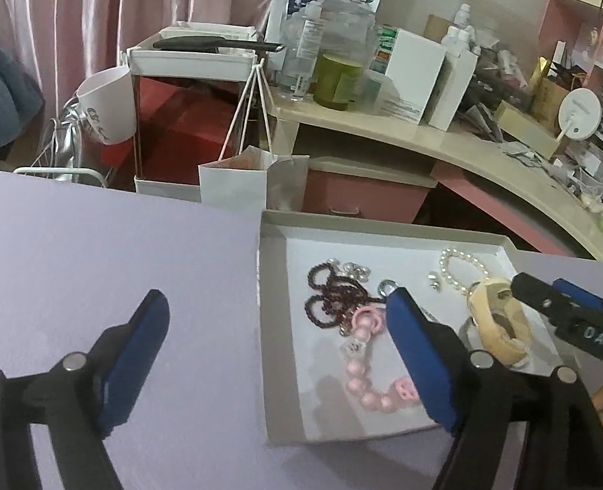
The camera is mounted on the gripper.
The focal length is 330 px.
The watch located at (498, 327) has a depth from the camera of 24.0 cm.
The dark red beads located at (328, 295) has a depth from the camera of 26.5 cm.
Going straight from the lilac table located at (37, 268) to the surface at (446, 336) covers 28.1 cm.
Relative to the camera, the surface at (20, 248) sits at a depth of 21.1 cm.
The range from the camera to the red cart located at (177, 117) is 54.6 cm.
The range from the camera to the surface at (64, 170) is 53.7 cm.
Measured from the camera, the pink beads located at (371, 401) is 20.0 cm away.
